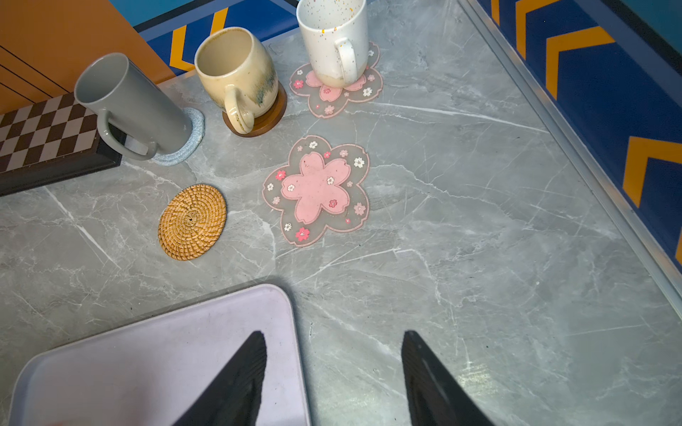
### Would light from a torch held at the grey cup @ 129,104 have to travel left or right across the picture to reach the speckled white cup @ 330,43?
a. right b. left
a.

### Bucketing x into two bins where bin 0 is the left half, which does the rattan coaster @ 195,213 fall in, column 0 or column 1?
a. column 1 b. column 0
b.

